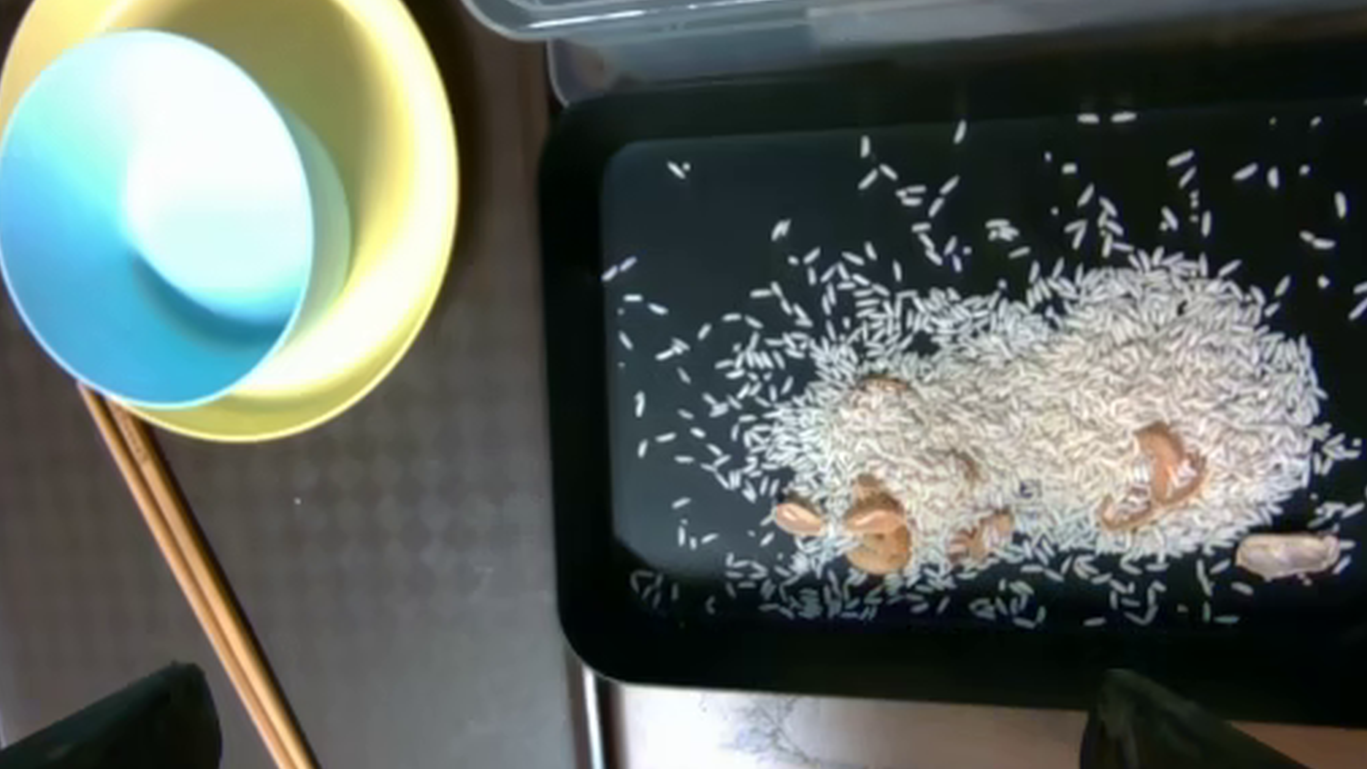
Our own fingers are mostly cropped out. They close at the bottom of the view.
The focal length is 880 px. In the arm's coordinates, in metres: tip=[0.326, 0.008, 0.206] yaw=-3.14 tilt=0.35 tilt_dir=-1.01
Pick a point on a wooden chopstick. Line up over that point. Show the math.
Wooden chopstick: pixel (133, 450)
Going straight down, the gripper lands at: (759, 442)
Gap right in the picture ~ -0.247 m
Gap up in the picture ~ -0.012 m
Picture right, in the arm's axes = (cos(yaw), sin(yaw)) = (cos(-3.14), sin(-3.14)) = (-1.000, -0.002)
Picture up, in the arm's axes = (-sin(yaw), cos(yaw)) = (0.002, -1.000)
Move = gap right * picture right + gap up * picture up = -0.247 * (-1.000, -0.002) + (-0.012) * (0.002, -1.000) = (0.247, 0.012) m
Target = tip + move = (0.326, 0.008) + (0.247, 0.012) = (0.573, 0.020) m
Length of the move = sqrt(0.247**2 + 0.012**2) = 0.247 m
Lined up before the move (within 0.02 m)? 0.247 >= 0.02, so no
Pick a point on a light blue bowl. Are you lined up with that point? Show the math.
Light blue bowl: pixel (150, 182)
Going straight down, the gripper lands at: (759, 442)
Gap right in the picture ~ -0.232 m
Gap up in the picture ~ 0.092 m
Picture right, in the arm's axes = (cos(yaw), sin(yaw)) = (cos(-3.14), sin(-3.14)) = (-1.000, -0.002)
Picture up, in the arm's axes = (-sin(yaw), cos(yaw)) = (0.002, -1.000)
Move = gap right * picture right + gap up * picture up = -0.232 * (-1.000, -0.002) + 0.092 * (0.002, -1.000) = (0.232, -0.092) m
Target = tip + move = (0.326, 0.008) + (0.232, -0.092) = (0.558, -0.084) m
Length of the move = sqrt(0.232**2 + (-0.092)**2) = 0.250 m
Lined up (within 0.02 m)? 0.250 >= 0.02, so no
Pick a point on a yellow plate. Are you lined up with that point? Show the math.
Yellow plate: pixel (282, 4)
Going straight down, the gripper lands at: (759, 442)
Gap right in the picture ~ -0.170 m
Gap up in the picture ~ 0.152 m
Picture right, in the arm's axes = (cos(yaw), sin(yaw)) = (cos(-3.14), sin(-3.14)) = (-1.000, -0.002)
Picture up, in the arm's axes = (-sin(yaw), cos(yaw)) = (0.002, -1.000)
Move = gap right * picture right + gap up * picture up = -0.170 * (-1.000, -0.002) + 0.152 * (0.002, -1.000) = (0.170, -0.152) m
Target = tip + move = (0.326, 0.008) + (0.170, -0.152) = (0.496, -0.144) m
Length of the move = sqrt(0.170**2 + (-0.152)**2) = 0.228 m
Lined up (within 0.02 m)? 0.228 >= 0.02, so no
